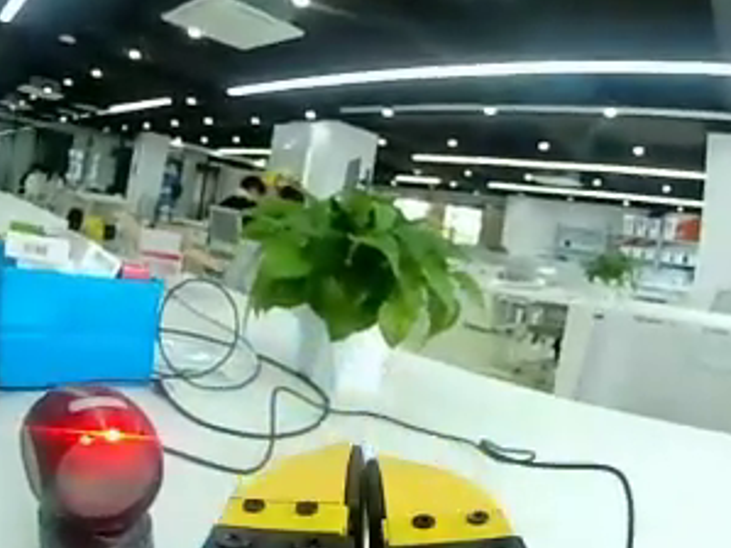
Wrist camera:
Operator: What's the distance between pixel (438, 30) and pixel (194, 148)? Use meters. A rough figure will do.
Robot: 2.6 m.
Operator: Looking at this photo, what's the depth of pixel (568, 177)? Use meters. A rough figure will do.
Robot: 4.7 m.
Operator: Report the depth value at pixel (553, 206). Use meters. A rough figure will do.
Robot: 4.8 m.
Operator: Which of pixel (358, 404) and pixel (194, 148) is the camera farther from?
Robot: Pixel (194, 148).
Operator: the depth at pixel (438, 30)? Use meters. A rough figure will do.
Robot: 3.7 m.
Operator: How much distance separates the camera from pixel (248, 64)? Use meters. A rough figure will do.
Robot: 4.7 m.
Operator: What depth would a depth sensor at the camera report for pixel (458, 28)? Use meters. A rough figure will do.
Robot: 3.6 m.
